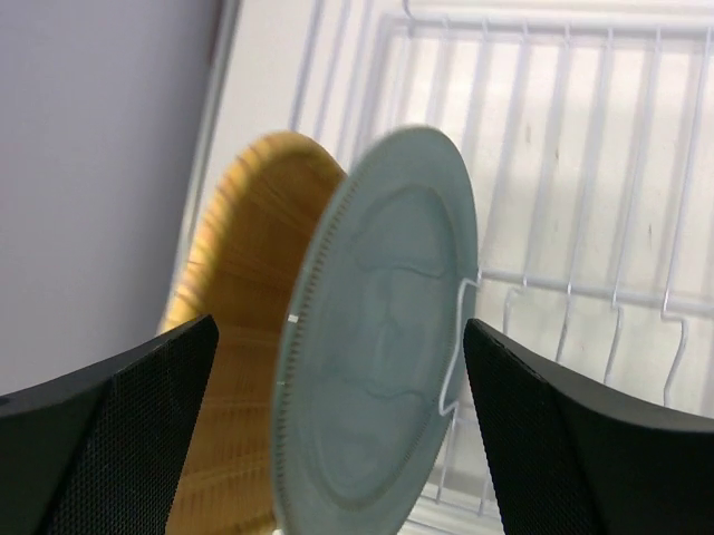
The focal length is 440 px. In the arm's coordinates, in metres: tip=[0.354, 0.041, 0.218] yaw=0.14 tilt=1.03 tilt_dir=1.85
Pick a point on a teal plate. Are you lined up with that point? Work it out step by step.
Teal plate: pixel (368, 340)
Spot straight below the gripper: (360, 323)
Error right in the image ≈ 0.000 m
Error up in the image ≈ -0.007 m
Image right, in the arm's axes = (cos(yaw), sin(yaw)) = (cos(0.14), sin(0.14)) = (0.990, 0.140)
Image up, in the arm's axes = (-sin(yaw), cos(yaw)) = (-0.140, 0.990)
Move = error right × image right + error up × image up = 0.000 × (0.990, 0.140) + (-0.007) × (-0.140, 0.990) = (0.001, -0.007) m
Goal = tip + move = (0.354, 0.041) + (0.001, -0.007) = (0.355, 0.034) m
Distance to move = √(0.001² + (-0.007)²) = 0.007 m
Lined up (within 0.02 m)? 0.007 < 0.02, so yes
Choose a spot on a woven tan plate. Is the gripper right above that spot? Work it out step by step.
Woven tan plate: pixel (273, 194)
Spot straight below the gripper: (360, 323)
Error right in the image ≈ -0.036 m
Error up in the image ≈ 0.054 m
Image right, in the arm's axes = (cos(yaw), sin(yaw)) = (cos(0.14), sin(0.14)) = (0.990, 0.140)
Image up, in the arm's axes = (-sin(yaw), cos(yaw)) = (-0.140, 0.990)
Move = error right × image right + error up × image up = -0.036 × (0.990, 0.140) + 0.054 × (-0.140, 0.990) = (-0.043, 0.048) m
Goal = tip + move = (0.354, 0.041) + (-0.043, 0.048) = (0.311, 0.089) m
Distance to move = √((-0.043)² + 0.048²) = 0.064 m
Lined up (within 0.02 m)? 0.064 ≥ 0.02, so no
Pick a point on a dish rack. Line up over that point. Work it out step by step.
Dish rack: pixel (573, 106)
Spot straight below the gripper: (360, 323)
Error right in the image ≈ 0.128 m
Error up in the image ≈ 0.168 m
Image right, in the arm's axes = (cos(yaw), sin(yaw)) = (cos(0.14), sin(0.14)) = (0.990, 0.140)
Image up, in the arm's axes = (-sin(yaw), cos(yaw)) = (-0.140, 0.990)
Move = error right × image right + error up × image up = 0.128 × (0.990, 0.140) + 0.168 × (-0.140, 0.990) = (0.103, 0.184) m
Goal = tip + move = (0.354, 0.041) + (0.103, 0.184) = (0.457, 0.225) m
Distance to move = √(0.103² + 0.184²) = 0.211 m
Lined up already (within 0.02 m)? 0.211 ≥ 0.02, so no
